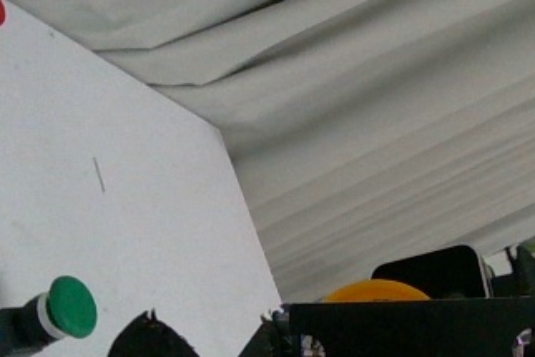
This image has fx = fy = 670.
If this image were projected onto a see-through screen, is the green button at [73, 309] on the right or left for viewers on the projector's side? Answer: left
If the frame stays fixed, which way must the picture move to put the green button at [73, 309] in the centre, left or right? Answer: right
